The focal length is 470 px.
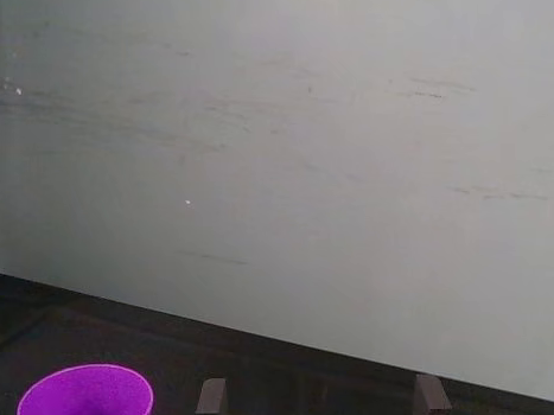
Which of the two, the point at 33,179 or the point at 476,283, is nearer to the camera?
the point at 476,283

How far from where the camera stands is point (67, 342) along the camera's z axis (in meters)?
0.423

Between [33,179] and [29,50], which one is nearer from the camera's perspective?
[29,50]

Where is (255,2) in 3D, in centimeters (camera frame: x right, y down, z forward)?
(-3.1, -30.2, 69.6)

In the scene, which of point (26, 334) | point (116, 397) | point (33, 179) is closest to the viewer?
point (116, 397)

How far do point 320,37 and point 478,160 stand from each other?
29.2 cm

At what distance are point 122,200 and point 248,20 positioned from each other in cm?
36.7

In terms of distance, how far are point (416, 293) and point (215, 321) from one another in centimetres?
35.3

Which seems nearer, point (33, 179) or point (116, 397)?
point (116, 397)

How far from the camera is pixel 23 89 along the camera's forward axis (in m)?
0.812

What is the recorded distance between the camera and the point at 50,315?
45.9 cm

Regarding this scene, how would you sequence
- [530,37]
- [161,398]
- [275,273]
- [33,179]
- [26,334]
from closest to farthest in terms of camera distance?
[161,398] < [26,334] < [530,37] < [275,273] < [33,179]

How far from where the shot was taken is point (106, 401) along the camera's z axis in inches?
9.93

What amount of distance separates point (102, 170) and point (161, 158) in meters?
0.114

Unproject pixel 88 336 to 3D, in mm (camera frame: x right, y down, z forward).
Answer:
(-176, 121, 436)

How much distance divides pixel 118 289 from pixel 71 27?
1.492ft

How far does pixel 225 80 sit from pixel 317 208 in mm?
245

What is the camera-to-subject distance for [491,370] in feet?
2.439

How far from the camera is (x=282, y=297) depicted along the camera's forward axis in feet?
2.593

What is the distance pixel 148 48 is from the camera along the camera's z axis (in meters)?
0.748

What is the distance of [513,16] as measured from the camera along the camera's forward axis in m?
0.618

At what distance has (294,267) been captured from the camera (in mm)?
774

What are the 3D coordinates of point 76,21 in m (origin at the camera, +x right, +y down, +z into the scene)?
(-0.323, -0.300, 0.765)
